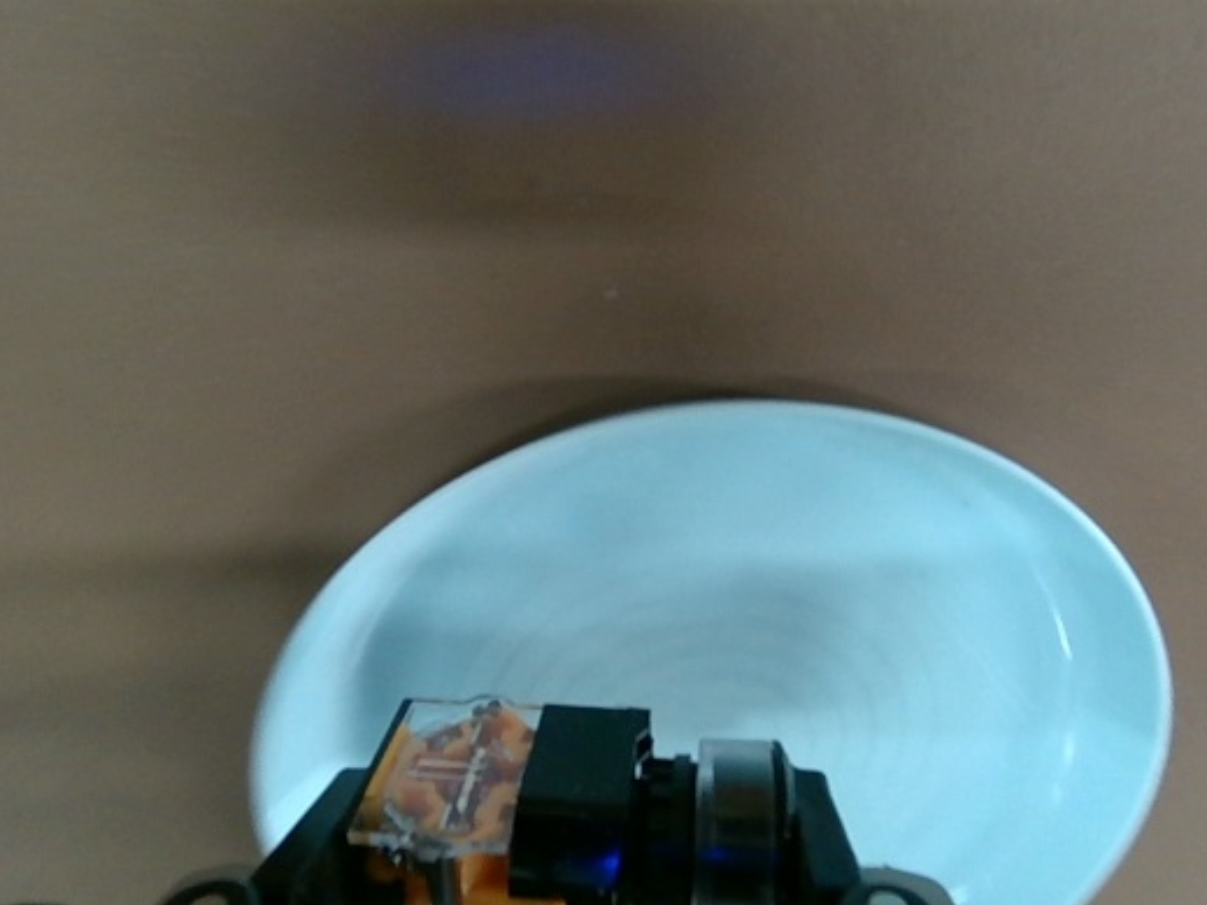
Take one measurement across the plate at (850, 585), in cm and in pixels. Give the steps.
True span ≈ 16.8 cm
Edge pixels: (319, 596), (1168, 704)
Apparent span = sqrt((1168 - 319)^2 + (704 - 596)^2) = 856 px
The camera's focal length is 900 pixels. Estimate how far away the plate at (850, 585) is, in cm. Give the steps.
Depth = focal length * true span / apparent span = 900 * 16.8 / 856 = 17.7 cm
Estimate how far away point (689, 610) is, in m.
0.185
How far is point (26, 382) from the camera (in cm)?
15.5
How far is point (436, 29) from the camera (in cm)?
13.4
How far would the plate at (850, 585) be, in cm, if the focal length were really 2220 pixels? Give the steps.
Depth = focal length * true span / apparent span = 2220 * 16.8 / 856 = 43.6 cm
